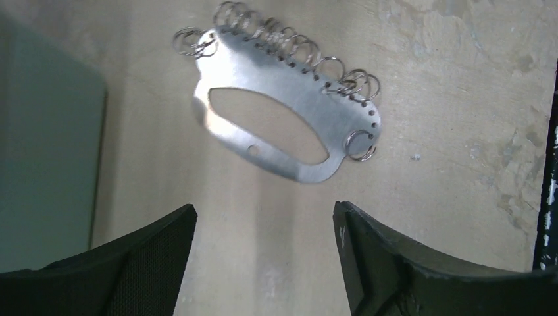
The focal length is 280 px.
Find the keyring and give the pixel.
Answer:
(289, 82)

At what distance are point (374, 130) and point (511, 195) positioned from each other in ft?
0.38

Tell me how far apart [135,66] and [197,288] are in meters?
0.18

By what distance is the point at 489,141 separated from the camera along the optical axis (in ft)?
0.70

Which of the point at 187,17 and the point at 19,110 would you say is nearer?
the point at 19,110

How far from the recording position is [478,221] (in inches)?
8.39

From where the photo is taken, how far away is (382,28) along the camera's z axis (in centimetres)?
21.4

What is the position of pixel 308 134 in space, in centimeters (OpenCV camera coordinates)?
(1.9, -2.0, 21.6)

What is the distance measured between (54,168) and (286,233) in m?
0.15

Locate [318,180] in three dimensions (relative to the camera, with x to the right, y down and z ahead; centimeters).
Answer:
(2.7, 1.5, 21.5)

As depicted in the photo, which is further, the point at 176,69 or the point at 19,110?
the point at 176,69

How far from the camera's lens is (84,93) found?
0.615ft

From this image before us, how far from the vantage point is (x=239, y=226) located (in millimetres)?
217

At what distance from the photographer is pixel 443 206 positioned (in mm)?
214

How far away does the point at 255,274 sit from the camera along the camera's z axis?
0.22 meters

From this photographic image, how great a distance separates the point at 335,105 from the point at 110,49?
7.12 inches

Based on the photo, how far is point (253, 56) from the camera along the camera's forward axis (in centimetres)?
21.6

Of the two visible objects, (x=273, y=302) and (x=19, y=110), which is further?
(x=273, y=302)
